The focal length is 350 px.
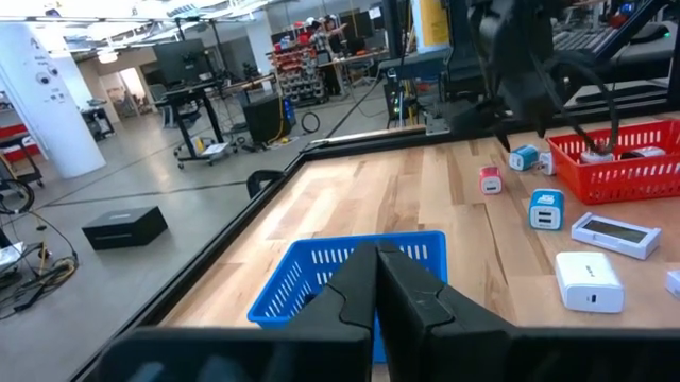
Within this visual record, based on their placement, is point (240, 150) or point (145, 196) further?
point (240, 150)

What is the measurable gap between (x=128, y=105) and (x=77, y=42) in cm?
94.8

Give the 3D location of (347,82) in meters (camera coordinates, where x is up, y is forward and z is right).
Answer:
(1.728, 5.300, 0.075)

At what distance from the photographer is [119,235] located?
8.556 ft

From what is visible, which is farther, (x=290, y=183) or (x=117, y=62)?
(x=117, y=62)

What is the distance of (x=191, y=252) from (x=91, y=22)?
4209 millimetres

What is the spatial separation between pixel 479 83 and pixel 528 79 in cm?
29.1

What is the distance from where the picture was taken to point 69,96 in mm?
4407

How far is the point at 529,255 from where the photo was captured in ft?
1.140

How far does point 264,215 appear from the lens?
1.905 ft

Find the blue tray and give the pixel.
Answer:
[319, 278]

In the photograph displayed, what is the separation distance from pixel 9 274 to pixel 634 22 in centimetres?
371.2

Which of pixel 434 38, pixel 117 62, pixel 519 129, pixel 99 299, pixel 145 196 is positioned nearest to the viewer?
pixel 519 129

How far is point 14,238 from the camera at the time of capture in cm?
311.5

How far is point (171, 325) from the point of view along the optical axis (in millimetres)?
370

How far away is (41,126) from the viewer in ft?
13.997

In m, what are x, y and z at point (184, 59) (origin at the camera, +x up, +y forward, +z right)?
(1.379, 3.503, -1.628)

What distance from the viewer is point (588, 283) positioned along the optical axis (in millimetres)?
263
